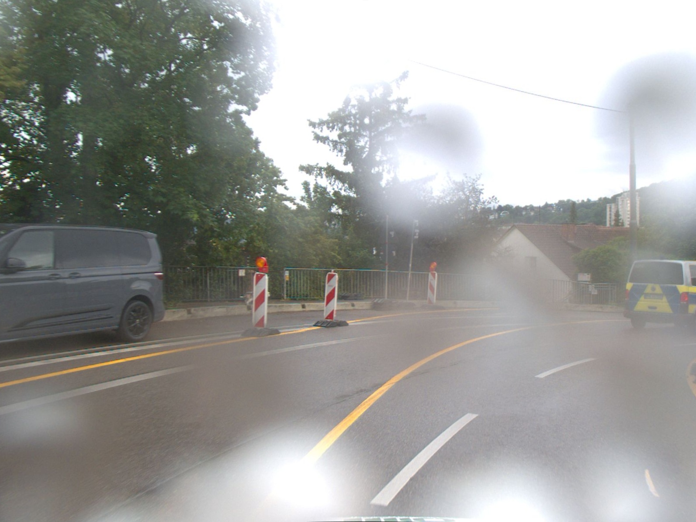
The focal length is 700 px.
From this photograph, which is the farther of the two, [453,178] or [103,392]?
[453,178]

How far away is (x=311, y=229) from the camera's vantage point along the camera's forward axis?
2651 centimetres

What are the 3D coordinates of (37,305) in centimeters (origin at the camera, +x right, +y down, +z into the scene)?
(-458, 62, 1046)

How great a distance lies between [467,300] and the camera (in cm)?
2900

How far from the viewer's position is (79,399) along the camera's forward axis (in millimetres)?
7586

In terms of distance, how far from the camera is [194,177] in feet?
54.5

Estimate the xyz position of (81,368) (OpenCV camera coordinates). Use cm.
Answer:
(-361, 139, 962)

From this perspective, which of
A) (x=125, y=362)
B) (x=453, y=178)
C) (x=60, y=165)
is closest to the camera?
(x=125, y=362)

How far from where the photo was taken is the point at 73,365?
965cm

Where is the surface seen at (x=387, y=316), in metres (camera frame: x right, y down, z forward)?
(1.09, 1.46, 19.23)

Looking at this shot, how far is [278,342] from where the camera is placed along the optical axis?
1294 cm

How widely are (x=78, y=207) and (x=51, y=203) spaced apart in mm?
592

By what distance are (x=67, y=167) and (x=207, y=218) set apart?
3.31 meters

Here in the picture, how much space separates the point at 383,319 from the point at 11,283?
10.1 m

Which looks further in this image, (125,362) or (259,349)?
(259,349)

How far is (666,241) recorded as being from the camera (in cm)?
3631

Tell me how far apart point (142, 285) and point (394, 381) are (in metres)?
5.24

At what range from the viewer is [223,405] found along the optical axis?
24.4 ft

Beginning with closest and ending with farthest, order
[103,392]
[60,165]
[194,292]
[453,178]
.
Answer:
[103,392]
[60,165]
[194,292]
[453,178]

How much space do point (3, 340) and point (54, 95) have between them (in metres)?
9.80

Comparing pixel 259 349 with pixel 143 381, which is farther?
pixel 259 349

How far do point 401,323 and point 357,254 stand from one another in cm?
1157

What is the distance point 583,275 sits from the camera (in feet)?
104
